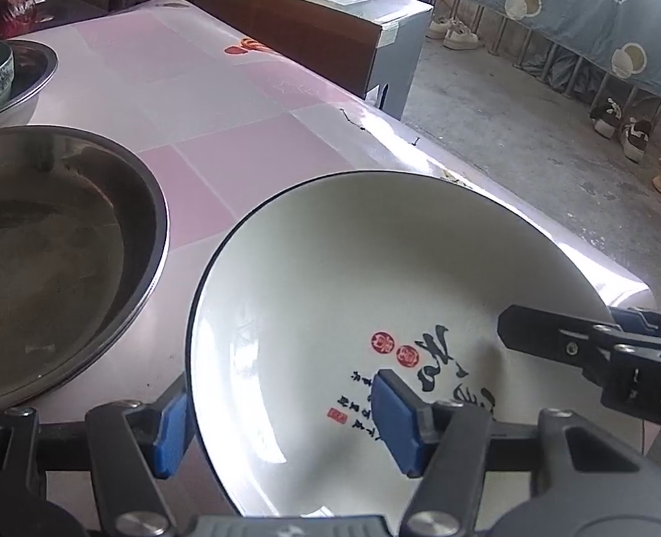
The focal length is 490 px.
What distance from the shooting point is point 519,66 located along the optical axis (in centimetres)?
219.8

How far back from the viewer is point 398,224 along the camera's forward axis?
0.210 m

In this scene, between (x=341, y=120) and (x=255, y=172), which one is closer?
(x=255, y=172)

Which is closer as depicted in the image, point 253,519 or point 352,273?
point 253,519

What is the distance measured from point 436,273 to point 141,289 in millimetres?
123

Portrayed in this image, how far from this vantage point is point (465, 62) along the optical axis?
2.061m

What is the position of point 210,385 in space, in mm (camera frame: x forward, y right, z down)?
(142, -36, 35)

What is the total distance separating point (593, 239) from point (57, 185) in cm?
135.6

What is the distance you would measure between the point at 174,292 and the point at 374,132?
221 mm

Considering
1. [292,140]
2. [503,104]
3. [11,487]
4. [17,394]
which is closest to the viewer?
[11,487]

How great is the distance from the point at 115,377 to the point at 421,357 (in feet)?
0.424

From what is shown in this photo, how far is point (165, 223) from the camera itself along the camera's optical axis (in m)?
0.217

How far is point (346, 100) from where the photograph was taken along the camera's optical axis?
16.55 inches

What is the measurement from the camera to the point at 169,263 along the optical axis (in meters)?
0.250

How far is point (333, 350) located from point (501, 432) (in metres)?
0.095

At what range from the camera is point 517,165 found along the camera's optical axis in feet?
4.771

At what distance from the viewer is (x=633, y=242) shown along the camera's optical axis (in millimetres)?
1304

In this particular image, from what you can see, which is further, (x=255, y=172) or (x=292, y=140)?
(x=292, y=140)

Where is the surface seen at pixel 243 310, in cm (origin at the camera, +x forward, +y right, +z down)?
(16.9, -3.0, 1.4)

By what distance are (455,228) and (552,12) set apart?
2287 millimetres

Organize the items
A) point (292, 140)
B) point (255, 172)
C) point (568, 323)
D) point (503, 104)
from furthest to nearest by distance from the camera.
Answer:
point (503, 104) > point (292, 140) > point (255, 172) > point (568, 323)

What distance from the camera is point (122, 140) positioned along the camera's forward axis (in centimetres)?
32.1

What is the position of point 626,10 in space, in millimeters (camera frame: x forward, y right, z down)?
(1644, 1306, -1098)
